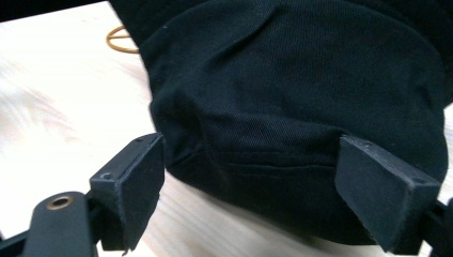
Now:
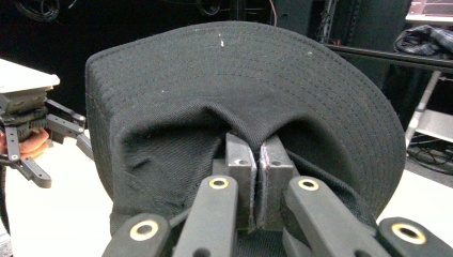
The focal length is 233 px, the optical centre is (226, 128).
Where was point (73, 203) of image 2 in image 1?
[10, 79]
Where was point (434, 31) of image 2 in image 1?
out of view
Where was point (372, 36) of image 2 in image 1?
out of view
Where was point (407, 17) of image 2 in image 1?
out of view
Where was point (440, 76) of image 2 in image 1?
out of view
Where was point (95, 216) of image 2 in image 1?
[45, 85]
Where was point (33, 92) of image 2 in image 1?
out of view
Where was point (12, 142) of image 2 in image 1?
out of view
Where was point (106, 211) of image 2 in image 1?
[59, 80]
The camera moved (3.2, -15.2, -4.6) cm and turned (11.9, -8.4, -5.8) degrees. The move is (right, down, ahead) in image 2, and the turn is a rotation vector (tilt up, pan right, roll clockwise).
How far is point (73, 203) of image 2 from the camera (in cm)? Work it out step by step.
In image 1: (10, 79)
Lens distortion: small
Corrected for the turn = (10, 79) rotated by (-11.9, 8.4, 5.8) degrees = (74, 114)
Parallax in y = 114 - 203 = -89 px
Pixels from centre = 114 - 128 = -14 px
Depth = (focal length · move down - pixels from centre · move ahead) / parallax = (233 · (-15.2) - (-14) · (-4.6)) / (-89) = (-3541.6 - 64.4) / (-89) = -3606 / (-89) = 40.5 cm
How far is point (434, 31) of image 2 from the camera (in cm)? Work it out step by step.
In image 1: out of view, so can't triangulate
Depth by eye ≈ 95.2 cm
